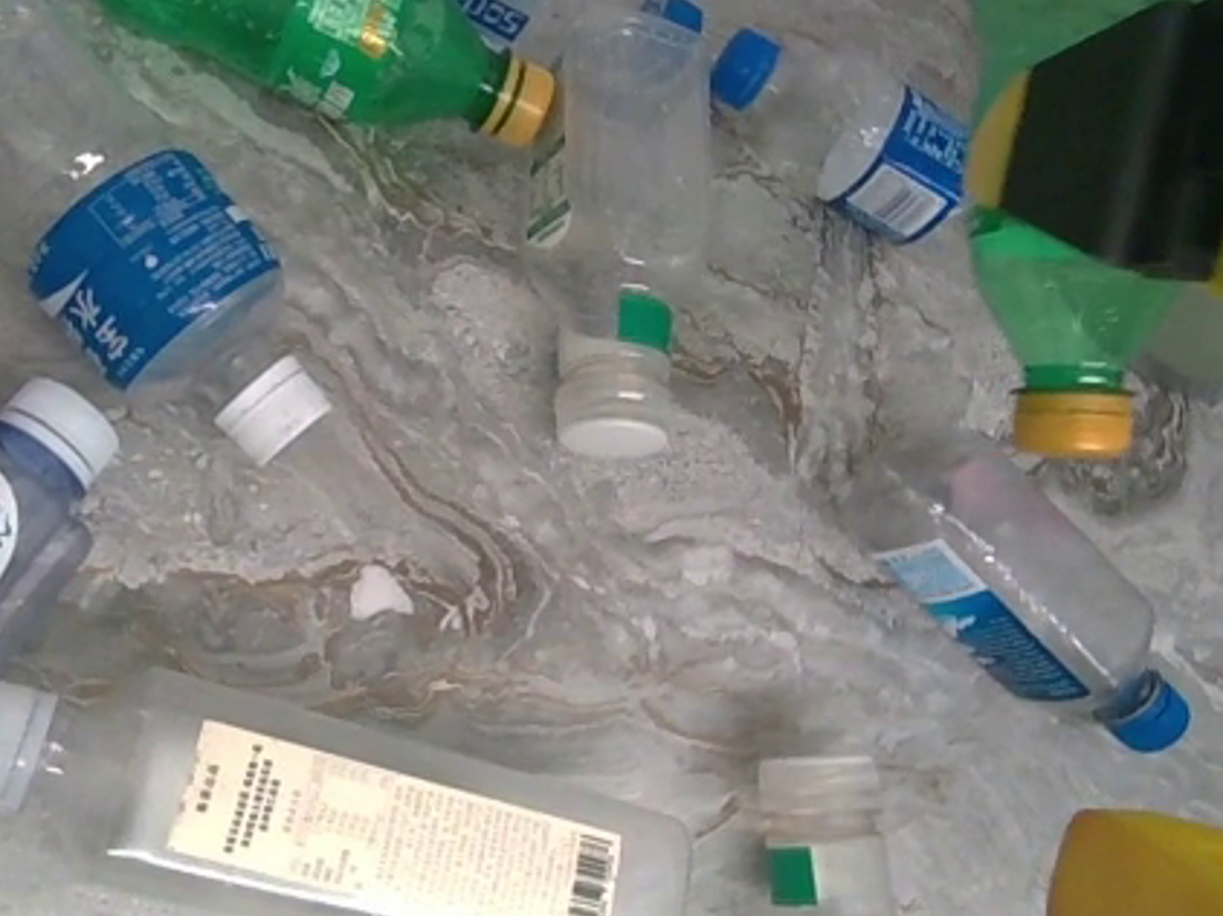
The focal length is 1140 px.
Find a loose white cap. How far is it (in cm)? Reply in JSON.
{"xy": [279, 410], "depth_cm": 33.5}
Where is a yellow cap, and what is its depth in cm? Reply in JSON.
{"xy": [1076, 424], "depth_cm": 31.3}
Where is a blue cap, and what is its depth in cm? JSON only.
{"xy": [1151, 714], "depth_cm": 45.3}
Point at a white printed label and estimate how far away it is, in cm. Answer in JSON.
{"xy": [389, 836], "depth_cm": 30.1}
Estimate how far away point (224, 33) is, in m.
0.377
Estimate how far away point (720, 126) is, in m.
0.500
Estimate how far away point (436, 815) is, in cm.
30.7
